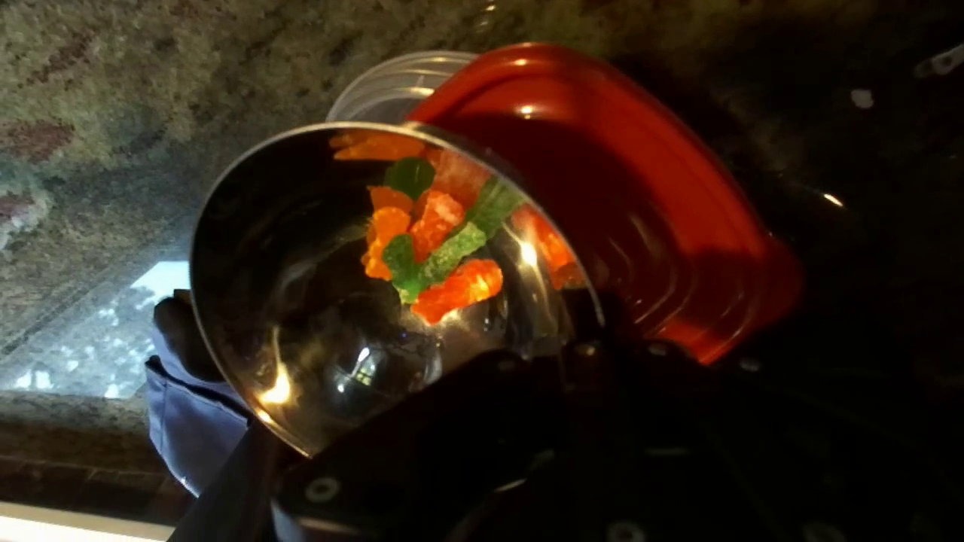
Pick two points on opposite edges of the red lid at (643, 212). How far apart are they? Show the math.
True size ≈ 14.3 cm
Opposite edges: (479, 57), (763, 325)
Size in pixels = √((763 - 479)² + (325 - 57)²) = 390 px
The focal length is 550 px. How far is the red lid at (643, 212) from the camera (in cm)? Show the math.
Depth = focal length × true size / size in pixels = 550 × 14.3 / 390 = 20.2 cm
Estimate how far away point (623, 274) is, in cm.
20.8
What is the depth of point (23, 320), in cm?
50.4
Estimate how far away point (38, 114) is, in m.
0.360
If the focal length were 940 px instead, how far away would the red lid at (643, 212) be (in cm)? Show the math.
Depth = focal length × true size / size in pixels = 940 × 14.3 / 390 = 34.5 cm
